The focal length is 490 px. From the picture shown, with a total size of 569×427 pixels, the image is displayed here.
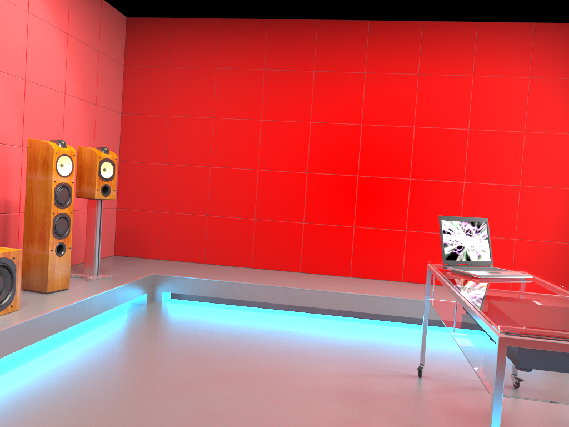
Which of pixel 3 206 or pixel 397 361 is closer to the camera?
pixel 397 361

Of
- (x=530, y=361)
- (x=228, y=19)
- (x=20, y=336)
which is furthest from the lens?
(x=228, y=19)

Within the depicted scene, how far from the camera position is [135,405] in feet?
7.59

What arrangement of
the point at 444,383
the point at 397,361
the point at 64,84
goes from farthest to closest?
the point at 64,84
the point at 397,361
the point at 444,383

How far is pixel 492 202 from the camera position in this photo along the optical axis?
463 centimetres

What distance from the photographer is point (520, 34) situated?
4.54 meters

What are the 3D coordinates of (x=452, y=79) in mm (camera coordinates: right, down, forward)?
(1585, -1260, 4648)

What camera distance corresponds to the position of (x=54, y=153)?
10.8 ft

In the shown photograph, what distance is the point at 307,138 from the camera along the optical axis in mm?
4880

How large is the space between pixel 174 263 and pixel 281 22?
263cm

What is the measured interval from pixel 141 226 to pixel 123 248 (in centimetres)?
32

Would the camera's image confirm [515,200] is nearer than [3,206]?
No

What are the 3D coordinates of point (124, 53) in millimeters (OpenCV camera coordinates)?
(-1669, -1674, 5147)

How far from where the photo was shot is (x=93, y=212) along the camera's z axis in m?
3.93

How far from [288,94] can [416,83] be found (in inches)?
48.8

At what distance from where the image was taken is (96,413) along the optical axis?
221 cm

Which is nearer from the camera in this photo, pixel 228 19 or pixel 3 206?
pixel 3 206

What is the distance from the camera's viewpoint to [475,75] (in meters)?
4.62

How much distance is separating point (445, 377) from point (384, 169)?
2300 millimetres

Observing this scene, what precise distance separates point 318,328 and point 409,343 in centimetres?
69

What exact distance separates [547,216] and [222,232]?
311cm

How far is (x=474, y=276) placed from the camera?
2.42m

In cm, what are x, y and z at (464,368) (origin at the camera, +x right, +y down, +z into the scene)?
(115, 99, 314)
